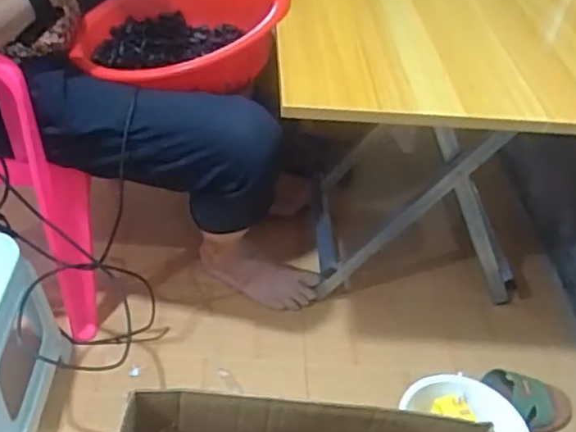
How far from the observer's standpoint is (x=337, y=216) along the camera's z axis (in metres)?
1.448

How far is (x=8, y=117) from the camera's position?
834 mm

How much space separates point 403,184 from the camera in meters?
1.391

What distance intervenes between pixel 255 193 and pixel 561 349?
66.8 cm

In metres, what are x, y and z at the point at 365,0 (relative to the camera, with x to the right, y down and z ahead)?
(0.136, -0.388, 1.206)

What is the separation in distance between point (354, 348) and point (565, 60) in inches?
24.49

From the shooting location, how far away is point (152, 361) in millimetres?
1083

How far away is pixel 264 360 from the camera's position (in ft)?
3.591

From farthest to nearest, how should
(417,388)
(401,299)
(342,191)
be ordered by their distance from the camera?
(342,191) → (401,299) → (417,388)

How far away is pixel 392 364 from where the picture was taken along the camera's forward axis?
111.7 cm

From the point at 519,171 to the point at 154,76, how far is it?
964 mm

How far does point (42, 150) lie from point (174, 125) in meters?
0.210

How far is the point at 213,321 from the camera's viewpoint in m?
1.149

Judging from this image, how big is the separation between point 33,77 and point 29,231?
0.996 ft

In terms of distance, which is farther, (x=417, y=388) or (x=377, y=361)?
(x=377, y=361)

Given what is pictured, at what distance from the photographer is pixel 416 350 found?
1.154m

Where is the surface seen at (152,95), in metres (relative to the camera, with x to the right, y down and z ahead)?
(-0.180, -0.159, 0.848)

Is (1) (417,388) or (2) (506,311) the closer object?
(1) (417,388)

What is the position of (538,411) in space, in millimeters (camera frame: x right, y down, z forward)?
(385, 303, 1052)

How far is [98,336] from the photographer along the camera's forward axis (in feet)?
3.586

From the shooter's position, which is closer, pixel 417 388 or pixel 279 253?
pixel 417 388

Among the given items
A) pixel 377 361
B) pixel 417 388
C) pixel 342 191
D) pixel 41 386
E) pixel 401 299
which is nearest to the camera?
pixel 41 386

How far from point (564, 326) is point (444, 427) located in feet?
2.163
